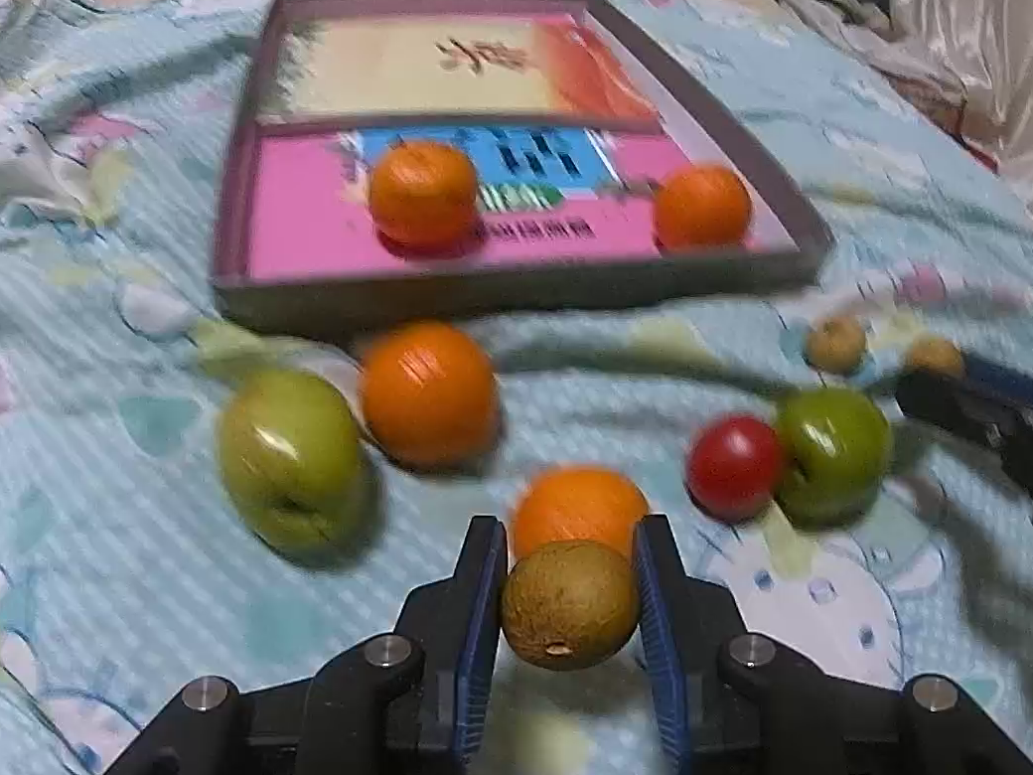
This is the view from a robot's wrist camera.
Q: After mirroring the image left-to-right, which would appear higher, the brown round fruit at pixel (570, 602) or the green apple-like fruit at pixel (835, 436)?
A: the green apple-like fruit
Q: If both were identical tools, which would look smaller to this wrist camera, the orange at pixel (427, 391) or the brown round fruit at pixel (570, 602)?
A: the orange
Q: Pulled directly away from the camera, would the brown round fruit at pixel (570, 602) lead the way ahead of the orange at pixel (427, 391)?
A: no
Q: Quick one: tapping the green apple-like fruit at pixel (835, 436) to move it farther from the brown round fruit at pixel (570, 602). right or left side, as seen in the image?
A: left
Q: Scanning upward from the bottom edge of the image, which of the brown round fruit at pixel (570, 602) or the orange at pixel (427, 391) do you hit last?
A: the orange
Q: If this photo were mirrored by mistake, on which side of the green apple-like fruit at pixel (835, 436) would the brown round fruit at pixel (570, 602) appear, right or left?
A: right
